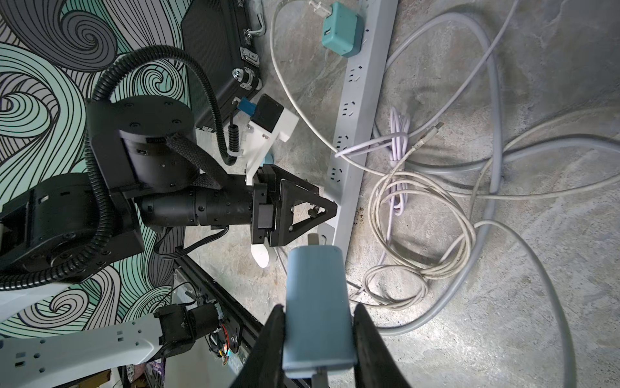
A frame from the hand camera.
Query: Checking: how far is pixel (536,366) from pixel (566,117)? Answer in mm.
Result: 216 mm.
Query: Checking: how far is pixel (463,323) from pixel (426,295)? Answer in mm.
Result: 42 mm.
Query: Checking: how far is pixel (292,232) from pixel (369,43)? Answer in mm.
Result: 242 mm.
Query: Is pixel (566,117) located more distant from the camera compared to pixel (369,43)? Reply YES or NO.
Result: NO.
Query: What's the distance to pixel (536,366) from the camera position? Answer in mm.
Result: 204 mm.
